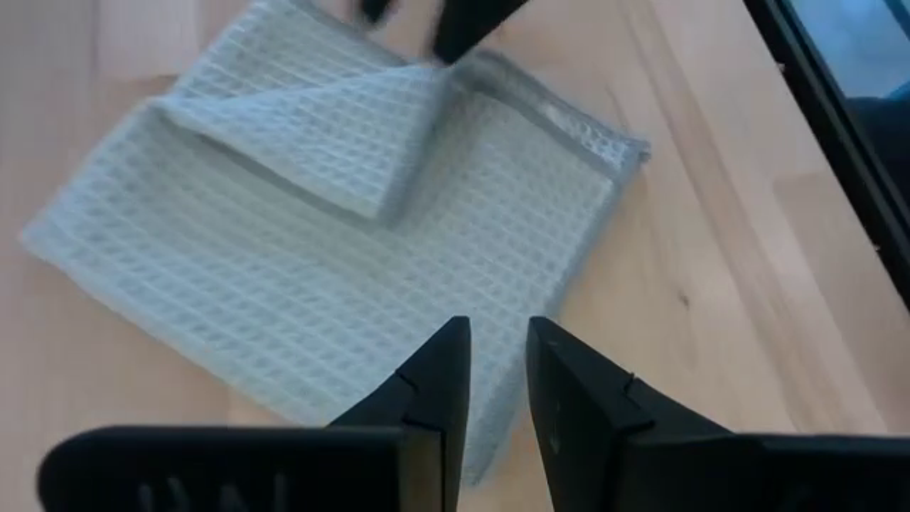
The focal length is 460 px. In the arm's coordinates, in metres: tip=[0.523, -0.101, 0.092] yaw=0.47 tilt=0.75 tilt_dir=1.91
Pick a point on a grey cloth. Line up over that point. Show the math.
Grey cloth: pixel (346, 196)
Going straight down, the gripper lands at: (458, 389)
Gap right in the image: about -0.052 m
Gap up in the image: about 0.081 m
Image right, in the arm's axes = (cos(yaw), sin(yaw)) = (cos(0.47), sin(0.47)) = (0.892, 0.453)
Image up, in the arm's axes = (-sin(yaw), cos(yaw)) = (-0.453, 0.892)
Move = gap right * image right + gap up * image up = -0.052 * (0.892, 0.453) + 0.081 * (-0.453, 0.892) = (-0.083, 0.049) m
Goal = tip + move = (0.523, -0.101) + (-0.083, 0.049) = (0.440, -0.052) m
Distance to move = sqrt((-0.083)^2 + 0.049^2) = 0.096 m
Lined up before moving (within 0.02 m)? 0.096 >= 0.02, so no
